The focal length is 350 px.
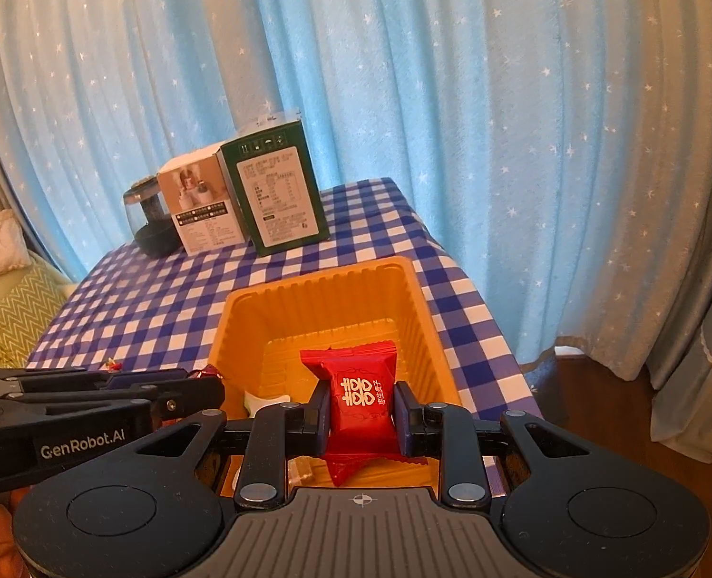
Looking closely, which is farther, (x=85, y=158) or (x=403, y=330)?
(x=85, y=158)

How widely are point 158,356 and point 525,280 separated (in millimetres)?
896

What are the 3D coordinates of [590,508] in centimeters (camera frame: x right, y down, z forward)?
(4.1, 3.8, 4.4)

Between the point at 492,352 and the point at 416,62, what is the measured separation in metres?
0.680

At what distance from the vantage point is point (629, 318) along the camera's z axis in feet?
3.057

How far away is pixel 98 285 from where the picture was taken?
678 mm

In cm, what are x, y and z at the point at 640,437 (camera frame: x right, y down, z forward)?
(97.1, 49.3, 84.4)

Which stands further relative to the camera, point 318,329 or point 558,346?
point 558,346

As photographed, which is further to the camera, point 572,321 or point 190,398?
point 572,321

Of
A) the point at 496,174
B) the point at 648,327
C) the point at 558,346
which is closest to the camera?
the point at 496,174

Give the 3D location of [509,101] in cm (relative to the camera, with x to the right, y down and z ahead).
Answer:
(33.4, -41.9, 65.7)

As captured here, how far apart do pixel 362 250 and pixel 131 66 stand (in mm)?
862

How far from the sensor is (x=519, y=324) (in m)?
1.014

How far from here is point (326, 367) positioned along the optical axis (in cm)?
14.0

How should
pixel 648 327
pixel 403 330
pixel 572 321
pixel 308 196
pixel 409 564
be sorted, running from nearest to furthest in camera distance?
pixel 409 564 → pixel 403 330 → pixel 308 196 → pixel 648 327 → pixel 572 321

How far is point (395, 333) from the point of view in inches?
15.68

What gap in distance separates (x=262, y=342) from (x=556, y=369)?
1.156 m

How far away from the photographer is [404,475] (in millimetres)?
264

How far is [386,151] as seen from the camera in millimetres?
785

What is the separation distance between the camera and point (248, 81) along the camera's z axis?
26.07 inches

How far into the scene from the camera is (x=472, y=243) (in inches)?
36.13

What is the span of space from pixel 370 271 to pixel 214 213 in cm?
38.5

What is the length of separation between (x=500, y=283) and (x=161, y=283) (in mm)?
858
